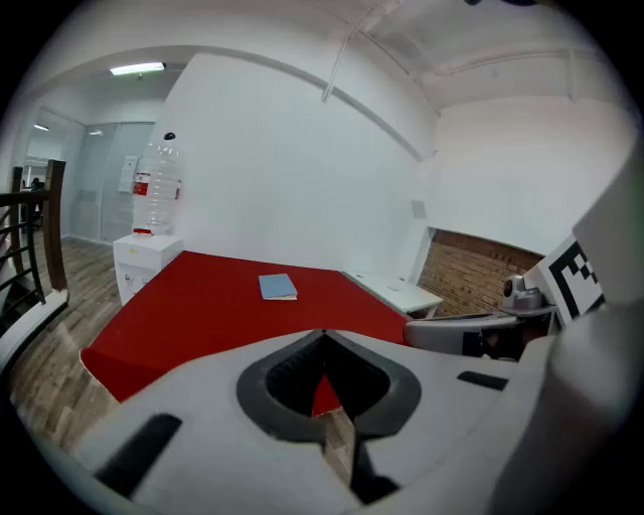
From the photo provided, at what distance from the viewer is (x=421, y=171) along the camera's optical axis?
138.4cm

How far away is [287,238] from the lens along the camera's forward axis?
3.383 feet

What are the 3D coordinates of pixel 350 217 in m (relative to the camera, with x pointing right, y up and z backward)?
(0.233, 0.323, -1.201)

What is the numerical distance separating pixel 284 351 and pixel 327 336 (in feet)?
0.112

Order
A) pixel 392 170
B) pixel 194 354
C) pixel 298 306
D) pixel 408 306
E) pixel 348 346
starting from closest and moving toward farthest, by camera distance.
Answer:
pixel 348 346 → pixel 194 354 → pixel 298 306 → pixel 408 306 → pixel 392 170

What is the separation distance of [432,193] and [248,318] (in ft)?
6.424

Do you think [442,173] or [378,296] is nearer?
[378,296]

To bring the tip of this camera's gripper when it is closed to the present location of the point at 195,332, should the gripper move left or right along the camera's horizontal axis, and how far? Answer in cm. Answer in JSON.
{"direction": "left", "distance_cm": 34.9}

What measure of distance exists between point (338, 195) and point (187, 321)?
1.131m

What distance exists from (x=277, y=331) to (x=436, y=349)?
1.453 feet

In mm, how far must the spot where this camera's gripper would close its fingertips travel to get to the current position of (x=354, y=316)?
598

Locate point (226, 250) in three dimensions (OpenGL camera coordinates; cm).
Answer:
(-60.7, 4.1, -87.8)

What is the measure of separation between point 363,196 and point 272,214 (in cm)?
75.8

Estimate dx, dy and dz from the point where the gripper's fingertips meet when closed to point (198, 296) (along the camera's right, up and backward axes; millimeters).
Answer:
(-457, -89, -346)

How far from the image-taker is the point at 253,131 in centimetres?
73.1

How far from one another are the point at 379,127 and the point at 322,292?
1482mm

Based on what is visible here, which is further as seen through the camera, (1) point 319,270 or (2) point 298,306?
(1) point 319,270

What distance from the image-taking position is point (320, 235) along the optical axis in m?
1.133

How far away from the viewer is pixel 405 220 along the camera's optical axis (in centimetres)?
150.7

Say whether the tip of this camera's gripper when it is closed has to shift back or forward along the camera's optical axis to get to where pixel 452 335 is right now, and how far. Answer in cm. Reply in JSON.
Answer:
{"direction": "back", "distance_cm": 2.4}

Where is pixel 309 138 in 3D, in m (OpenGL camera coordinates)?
(-0.086, 0.820, -0.885)

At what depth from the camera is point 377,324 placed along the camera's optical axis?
625 mm

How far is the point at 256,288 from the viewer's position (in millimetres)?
651

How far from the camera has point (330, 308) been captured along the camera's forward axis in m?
0.668

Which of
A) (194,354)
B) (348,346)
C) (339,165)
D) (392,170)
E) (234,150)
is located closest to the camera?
(348,346)

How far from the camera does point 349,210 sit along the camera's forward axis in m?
1.181

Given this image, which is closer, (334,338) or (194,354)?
(334,338)
